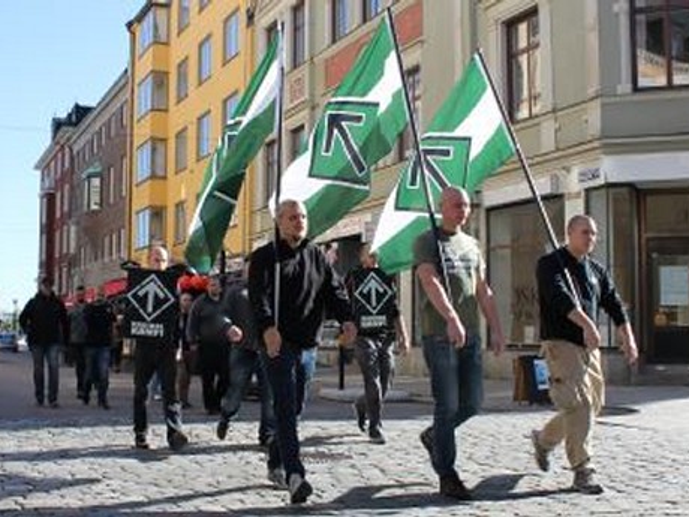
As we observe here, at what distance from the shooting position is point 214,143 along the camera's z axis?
4266 cm

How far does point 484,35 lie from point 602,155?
497cm

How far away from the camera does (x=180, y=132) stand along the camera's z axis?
4865cm

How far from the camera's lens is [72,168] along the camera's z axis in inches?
3080

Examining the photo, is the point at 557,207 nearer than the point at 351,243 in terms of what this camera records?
Yes

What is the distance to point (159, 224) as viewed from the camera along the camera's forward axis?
50508mm

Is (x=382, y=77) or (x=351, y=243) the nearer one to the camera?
(x=382, y=77)

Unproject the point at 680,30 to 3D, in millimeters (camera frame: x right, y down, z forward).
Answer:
(5959, -4039, 20902)

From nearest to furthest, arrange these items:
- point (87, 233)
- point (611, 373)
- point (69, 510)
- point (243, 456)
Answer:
point (69, 510)
point (243, 456)
point (611, 373)
point (87, 233)

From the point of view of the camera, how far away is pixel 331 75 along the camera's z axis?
31541mm

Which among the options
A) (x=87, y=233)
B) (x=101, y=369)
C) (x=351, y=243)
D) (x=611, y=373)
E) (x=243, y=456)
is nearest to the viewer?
(x=243, y=456)

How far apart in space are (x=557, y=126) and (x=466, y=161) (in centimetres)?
1193

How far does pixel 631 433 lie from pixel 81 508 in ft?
21.0

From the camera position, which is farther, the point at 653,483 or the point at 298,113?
the point at 298,113

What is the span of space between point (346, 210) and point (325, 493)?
3115 mm

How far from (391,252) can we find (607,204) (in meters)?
11.6

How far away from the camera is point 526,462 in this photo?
9.33 m

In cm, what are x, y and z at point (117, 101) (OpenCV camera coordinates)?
(-1195, -829, 6093)

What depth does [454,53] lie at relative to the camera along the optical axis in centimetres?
2522

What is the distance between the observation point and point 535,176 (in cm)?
2272

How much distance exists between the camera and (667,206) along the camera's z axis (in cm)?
2100

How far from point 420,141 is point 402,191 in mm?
1160

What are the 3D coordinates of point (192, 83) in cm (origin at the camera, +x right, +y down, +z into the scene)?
(-617, -712, 4708)
